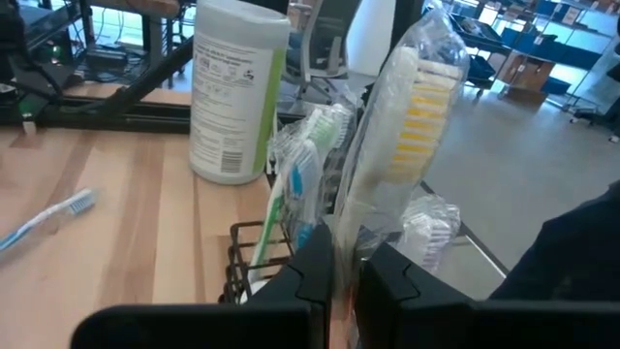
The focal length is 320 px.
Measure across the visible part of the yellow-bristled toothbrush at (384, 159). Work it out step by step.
Physical size ≈ 1.9 cm
Edges: (360, 150), (422, 175)
Size in pixels = √((422 − 360)² + (175 − 150)²) = 67 px
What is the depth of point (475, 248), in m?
1.844
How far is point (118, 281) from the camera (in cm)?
27.7
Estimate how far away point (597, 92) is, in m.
4.495
